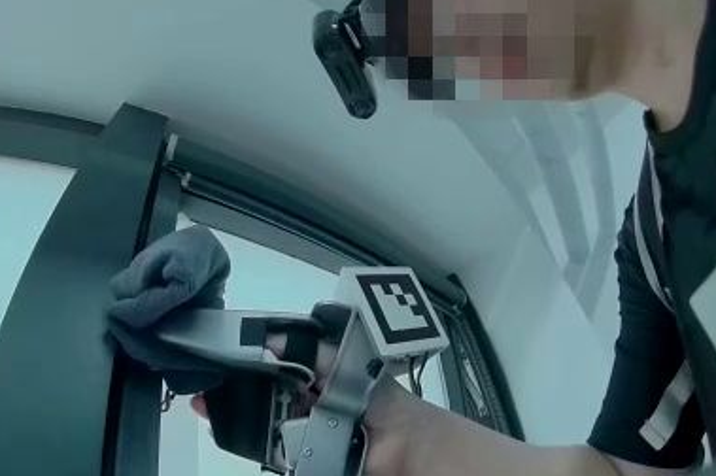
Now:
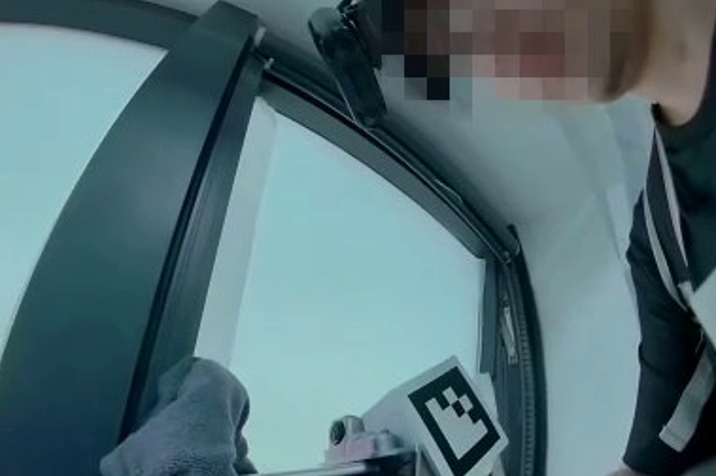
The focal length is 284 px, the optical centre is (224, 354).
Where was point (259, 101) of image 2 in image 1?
[182, 216]
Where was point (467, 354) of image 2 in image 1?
hidden
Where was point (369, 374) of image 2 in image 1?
out of view
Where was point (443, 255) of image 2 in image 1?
hidden
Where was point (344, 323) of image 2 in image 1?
hidden
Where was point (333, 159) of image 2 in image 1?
[269, 265]
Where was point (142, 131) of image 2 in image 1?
[28, 360]
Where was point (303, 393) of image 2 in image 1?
out of view
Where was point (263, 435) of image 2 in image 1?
out of view
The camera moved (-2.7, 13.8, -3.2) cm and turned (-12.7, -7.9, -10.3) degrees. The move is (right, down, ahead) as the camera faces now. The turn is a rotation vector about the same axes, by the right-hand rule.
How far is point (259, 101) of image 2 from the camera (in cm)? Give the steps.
In image 1: (182, 216)
Lens distortion: too large to triangulate
Depth by eye ≈ 40.9 cm
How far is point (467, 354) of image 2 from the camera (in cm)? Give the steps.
In image 1: hidden, so can't triangulate
Depth by eye ≈ 60.3 cm
